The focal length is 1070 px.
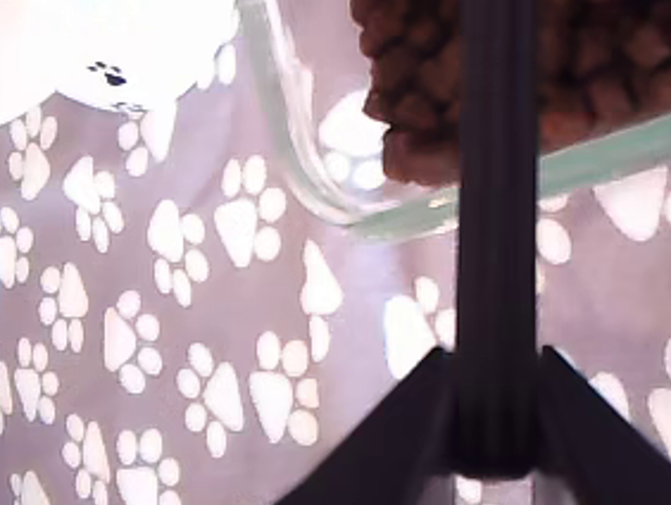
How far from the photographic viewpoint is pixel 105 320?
0.382 meters

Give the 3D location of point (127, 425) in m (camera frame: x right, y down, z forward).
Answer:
(-0.069, 0.057, 0.380)

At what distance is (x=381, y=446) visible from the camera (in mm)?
105

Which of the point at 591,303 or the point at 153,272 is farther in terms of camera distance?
the point at 153,272

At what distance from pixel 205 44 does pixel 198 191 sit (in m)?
0.045

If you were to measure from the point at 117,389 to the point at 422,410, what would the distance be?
284 millimetres

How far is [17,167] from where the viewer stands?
0.409 metres

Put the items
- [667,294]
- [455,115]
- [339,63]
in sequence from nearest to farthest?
[455,115]
[667,294]
[339,63]

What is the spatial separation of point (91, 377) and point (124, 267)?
0.048 metres

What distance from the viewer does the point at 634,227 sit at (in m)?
0.217

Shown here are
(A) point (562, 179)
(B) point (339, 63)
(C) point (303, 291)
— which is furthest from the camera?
(C) point (303, 291)

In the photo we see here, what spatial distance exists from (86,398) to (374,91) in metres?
0.232

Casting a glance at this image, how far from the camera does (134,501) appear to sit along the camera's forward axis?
384 millimetres

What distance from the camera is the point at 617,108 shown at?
163 mm

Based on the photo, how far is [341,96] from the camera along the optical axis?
0.879 feet

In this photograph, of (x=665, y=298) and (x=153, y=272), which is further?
(x=153, y=272)

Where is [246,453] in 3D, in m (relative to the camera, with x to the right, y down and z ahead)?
(-0.026, 0.059, 0.332)

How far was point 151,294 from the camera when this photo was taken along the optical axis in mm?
359

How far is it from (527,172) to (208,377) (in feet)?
0.771

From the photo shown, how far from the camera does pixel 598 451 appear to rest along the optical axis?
0.331ft

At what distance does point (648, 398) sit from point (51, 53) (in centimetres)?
17.0

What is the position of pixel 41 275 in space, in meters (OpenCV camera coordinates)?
(-0.105, 0.007, 0.411)
